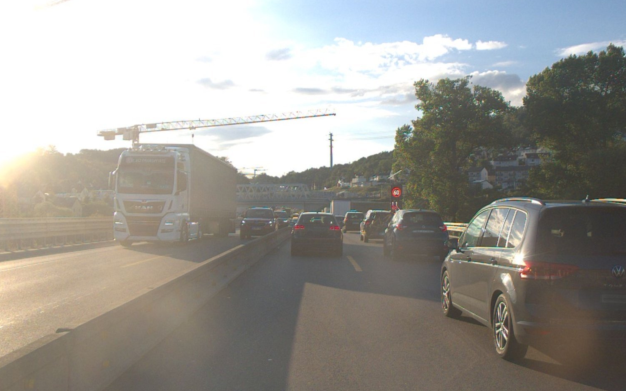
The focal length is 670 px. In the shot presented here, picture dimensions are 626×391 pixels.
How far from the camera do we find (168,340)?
7.66 meters

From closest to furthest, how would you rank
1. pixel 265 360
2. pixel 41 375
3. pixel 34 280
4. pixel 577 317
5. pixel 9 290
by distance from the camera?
1. pixel 41 375
2. pixel 577 317
3. pixel 265 360
4. pixel 9 290
5. pixel 34 280

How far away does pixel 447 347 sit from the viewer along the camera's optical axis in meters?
7.41

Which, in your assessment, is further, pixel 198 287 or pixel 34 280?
pixel 34 280

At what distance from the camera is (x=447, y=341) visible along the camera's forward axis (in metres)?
7.79

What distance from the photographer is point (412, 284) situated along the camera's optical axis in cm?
1398

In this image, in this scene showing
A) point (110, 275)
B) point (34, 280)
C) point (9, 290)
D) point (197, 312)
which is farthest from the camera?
point (110, 275)

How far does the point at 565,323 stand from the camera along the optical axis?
229 inches

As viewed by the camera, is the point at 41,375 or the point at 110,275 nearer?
the point at 41,375

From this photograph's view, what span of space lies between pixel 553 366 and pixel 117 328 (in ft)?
12.5

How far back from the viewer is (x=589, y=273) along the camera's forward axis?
19.2 feet

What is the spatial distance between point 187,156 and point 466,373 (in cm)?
2366

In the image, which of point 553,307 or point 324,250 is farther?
point 324,250

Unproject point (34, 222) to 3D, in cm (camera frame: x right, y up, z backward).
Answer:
(-1063, -98, -2595)

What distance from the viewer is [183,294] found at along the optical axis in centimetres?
855

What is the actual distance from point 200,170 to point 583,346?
2570 cm

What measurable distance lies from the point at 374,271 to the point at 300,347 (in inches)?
373

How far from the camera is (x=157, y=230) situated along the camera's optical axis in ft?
87.2

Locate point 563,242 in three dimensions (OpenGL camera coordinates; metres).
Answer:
(2.21, -0.39, -5.91)

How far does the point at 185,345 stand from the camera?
24.3 feet

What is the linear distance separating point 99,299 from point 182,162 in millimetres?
16449

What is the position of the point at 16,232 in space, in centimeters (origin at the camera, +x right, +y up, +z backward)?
(-1070, -126, -2459)

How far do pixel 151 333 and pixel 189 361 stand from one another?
534mm
